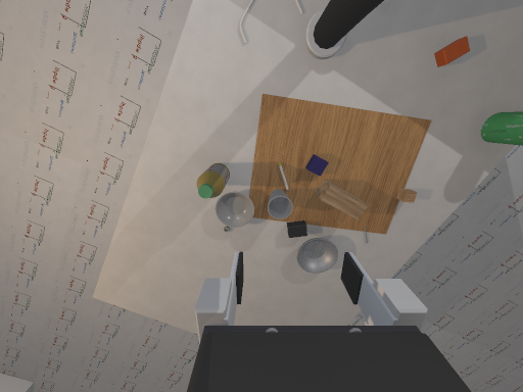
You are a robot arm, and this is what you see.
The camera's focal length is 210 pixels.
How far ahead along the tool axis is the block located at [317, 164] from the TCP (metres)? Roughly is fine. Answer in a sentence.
The approach-axis offset between the TCP and the block located at [317, 164] is 0.42 m.
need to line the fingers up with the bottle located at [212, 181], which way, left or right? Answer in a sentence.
The bottle located at [212, 181] is positioned to the gripper's left.
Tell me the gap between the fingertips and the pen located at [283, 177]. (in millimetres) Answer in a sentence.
The gap between the jaw tips and the pen located at [283, 177] is about 450 mm.
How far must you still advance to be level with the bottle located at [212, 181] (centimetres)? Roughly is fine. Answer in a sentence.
The bottle located at [212, 181] lies ahead of the gripper tips, along the gripper axis, by 33 cm.
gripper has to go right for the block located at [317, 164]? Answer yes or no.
yes
